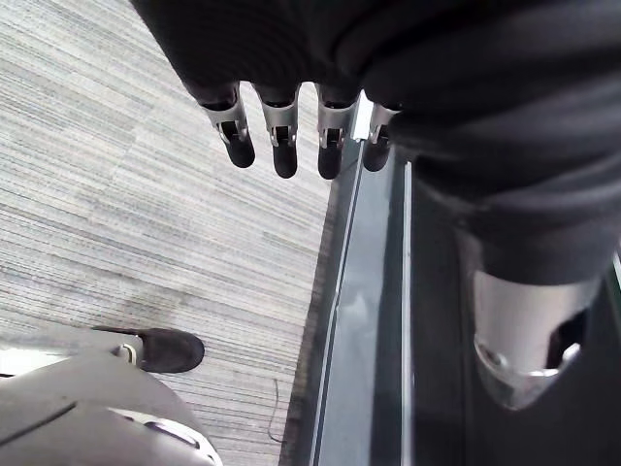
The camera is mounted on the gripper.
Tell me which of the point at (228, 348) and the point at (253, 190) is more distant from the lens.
point at (253, 190)
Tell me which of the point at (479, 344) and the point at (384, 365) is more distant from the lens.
point at (384, 365)
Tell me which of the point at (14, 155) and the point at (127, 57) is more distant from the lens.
point at (127, 57)
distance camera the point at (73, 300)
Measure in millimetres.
471
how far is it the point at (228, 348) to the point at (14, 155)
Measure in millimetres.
489
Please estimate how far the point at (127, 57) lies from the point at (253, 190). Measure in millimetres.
385
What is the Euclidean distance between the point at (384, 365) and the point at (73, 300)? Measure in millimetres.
539
